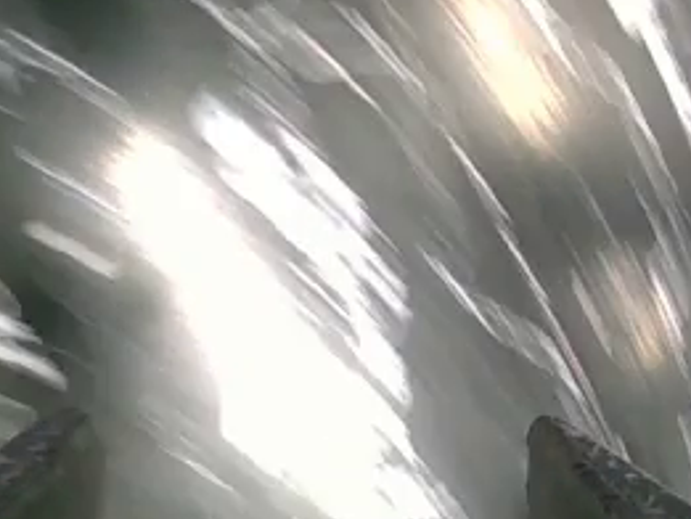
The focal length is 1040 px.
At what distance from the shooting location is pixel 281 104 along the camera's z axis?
0.292 m

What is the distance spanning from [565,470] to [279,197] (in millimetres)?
179

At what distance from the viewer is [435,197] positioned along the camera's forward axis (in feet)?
1.017

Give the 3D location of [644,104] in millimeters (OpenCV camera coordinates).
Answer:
(95, -49, 332)

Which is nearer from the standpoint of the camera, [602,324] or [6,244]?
[6,244]

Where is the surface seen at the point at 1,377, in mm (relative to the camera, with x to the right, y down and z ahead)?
(-92, 31, 272)

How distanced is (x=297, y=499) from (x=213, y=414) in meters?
0.037

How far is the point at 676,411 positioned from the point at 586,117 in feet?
0.341

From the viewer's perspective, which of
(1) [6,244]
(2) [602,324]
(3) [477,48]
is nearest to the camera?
(1) [6,244]

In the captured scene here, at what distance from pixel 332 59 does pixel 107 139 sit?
0.222 feet

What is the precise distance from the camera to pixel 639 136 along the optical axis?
0.332m

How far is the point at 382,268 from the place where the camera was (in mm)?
306

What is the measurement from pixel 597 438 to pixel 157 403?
145mm

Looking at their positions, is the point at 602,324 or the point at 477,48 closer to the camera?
the point at 477,48

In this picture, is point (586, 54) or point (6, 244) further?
point (586, 54)

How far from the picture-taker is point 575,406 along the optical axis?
332mm

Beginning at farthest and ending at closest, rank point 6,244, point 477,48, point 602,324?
1. point 602,324
2. point 477,48
3. point 6,244

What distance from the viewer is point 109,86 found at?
0.906ft

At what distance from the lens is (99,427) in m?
0.282

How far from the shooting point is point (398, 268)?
0.308 m

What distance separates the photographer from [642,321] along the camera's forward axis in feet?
1.108

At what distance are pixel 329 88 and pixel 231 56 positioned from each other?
0.097 ft

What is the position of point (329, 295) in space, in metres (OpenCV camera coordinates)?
(-0.005, 0.011, 0.301)
